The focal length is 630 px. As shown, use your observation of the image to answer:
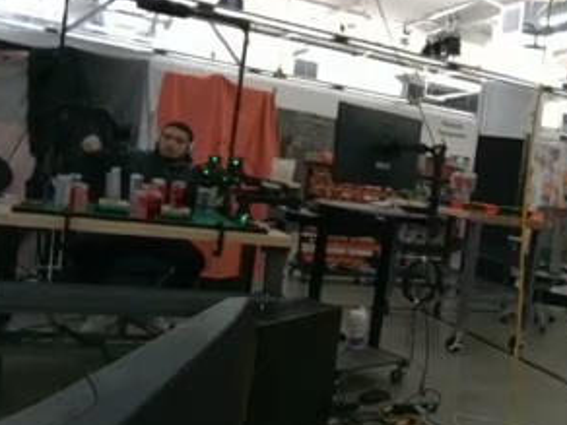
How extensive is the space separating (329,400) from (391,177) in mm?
1083

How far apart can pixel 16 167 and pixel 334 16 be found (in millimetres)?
2545

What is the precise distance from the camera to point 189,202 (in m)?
2.13

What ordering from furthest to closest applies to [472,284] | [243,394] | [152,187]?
[472,284], [152,187], [243,394]

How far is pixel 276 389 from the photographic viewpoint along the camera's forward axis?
2.13 metres

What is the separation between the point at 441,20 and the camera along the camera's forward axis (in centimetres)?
484.6

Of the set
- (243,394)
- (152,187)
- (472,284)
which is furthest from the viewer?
(472,284)

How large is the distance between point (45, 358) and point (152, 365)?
3.04 m

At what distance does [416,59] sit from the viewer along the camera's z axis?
4822 mm

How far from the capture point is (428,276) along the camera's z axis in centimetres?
388.7

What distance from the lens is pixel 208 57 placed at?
4195mm

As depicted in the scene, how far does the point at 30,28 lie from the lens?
436.2 centimetres

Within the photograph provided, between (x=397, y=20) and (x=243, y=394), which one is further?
(x=397, y=20)

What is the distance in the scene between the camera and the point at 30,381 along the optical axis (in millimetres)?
2684

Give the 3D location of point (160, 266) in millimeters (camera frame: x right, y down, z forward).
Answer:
(-441, 201, 2421)

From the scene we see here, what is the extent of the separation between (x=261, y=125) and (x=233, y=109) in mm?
191

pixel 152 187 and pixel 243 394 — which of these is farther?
pixel 152 187

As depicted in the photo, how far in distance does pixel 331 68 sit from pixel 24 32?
207.6 cm

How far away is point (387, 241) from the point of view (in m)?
3.04

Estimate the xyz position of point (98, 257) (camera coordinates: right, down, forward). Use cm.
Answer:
(-64.9, 16.1, 238.4)

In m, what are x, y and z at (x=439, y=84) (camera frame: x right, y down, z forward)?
(1.255, -1.027, 4.912)

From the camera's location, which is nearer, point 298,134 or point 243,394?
point 243,394

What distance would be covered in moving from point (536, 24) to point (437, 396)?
117.41 inches
